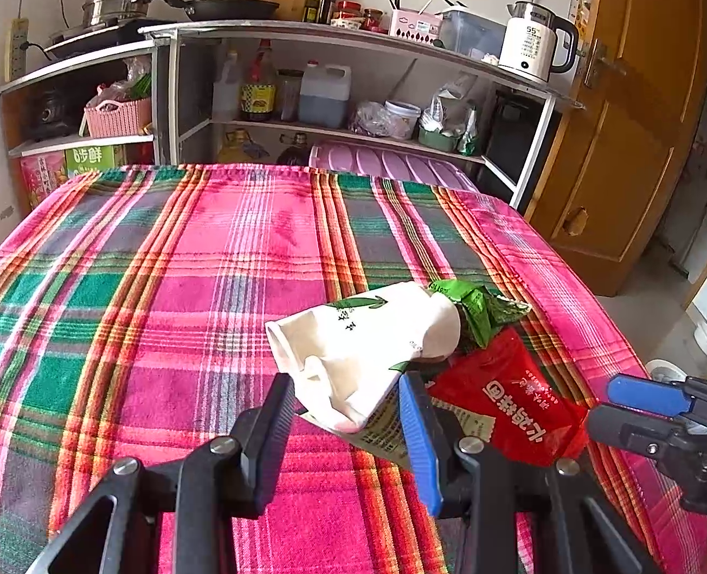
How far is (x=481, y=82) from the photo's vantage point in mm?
1032

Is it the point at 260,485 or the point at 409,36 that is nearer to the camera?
the point at 260,485

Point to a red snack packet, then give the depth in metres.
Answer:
(518, 405), 0.166 metres

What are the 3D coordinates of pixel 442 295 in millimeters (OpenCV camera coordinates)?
(45, 4, 163)

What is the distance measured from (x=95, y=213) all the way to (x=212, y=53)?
963 mm

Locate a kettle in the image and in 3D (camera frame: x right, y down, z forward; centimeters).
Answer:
[534, 42], at (46.9, -63.0, 58.8)

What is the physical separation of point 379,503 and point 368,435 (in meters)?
0.033

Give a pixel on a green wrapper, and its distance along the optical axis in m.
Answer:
(486,308), 0.186 m

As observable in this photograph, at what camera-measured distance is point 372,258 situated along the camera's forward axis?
0.254 metres

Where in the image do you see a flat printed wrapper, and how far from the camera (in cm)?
(388, 427), 12.8 cm

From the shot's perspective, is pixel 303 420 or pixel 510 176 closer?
pixel 303 420

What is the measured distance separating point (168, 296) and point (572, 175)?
119.0 cm

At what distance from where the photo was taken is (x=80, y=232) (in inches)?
8.43

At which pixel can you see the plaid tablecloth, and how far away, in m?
(144, 313), 0.172 m

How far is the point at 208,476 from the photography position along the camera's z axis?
6.1cm

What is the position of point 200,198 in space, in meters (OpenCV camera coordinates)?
(-0.144, -0.085, 0.285)

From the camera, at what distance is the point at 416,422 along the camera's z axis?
0.092 m

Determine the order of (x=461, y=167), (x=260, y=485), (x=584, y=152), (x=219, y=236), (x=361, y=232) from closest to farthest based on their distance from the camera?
1. (x=260, y=485)
2. (x=219, y=236)
3. (x=361, y=232)
4. (x=584, y=152)
5. (x=461, y=167)

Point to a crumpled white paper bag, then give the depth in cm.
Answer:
(366, 346), 14.6 cm

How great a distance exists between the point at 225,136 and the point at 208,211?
98.5 centimetres

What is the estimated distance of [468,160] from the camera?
1.082 metres

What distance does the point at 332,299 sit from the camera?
0.694 ft

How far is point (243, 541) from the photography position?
0.096m
